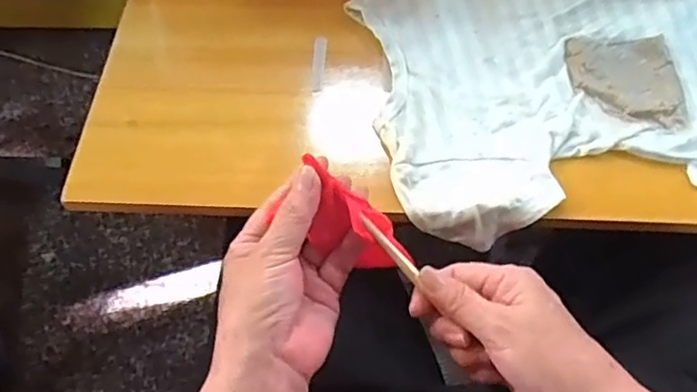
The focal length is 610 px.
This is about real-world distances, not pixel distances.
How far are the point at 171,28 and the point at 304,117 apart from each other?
16.9cm

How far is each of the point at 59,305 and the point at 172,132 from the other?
1.957ft

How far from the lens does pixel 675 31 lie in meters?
0.522

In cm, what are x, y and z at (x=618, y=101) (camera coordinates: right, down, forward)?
(21.3, -7.4, 47.8)

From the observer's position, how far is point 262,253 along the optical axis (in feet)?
1.125

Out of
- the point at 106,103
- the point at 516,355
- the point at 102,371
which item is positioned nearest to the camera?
the point at 516,355

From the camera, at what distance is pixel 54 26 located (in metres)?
1.196

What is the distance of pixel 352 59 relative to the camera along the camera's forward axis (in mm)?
530

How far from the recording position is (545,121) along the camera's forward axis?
47.2 centimetres

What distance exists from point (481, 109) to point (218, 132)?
210mm

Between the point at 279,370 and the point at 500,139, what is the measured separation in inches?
9.79

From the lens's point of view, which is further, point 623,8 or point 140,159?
point 623,8

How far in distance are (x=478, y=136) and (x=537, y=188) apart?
0.205ft

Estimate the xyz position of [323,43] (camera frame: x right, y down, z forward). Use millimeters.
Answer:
(-22, -133, 528)

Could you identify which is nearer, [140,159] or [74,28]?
[140,159]

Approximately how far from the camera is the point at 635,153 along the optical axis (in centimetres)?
45.6

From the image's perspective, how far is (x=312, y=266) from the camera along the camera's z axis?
1.270 feet

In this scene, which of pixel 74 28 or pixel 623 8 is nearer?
pixel 623 8

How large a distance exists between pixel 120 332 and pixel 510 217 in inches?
27.53

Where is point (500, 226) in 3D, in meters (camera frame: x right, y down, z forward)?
(0.109, 0.022, 0.436)

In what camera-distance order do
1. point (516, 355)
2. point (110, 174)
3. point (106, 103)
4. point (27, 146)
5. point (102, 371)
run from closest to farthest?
point (516, 355), point (110, 174), point (106, 103), point (102, 371), point (27, 146)

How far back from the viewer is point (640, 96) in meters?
0.479

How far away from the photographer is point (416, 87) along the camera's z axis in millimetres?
491
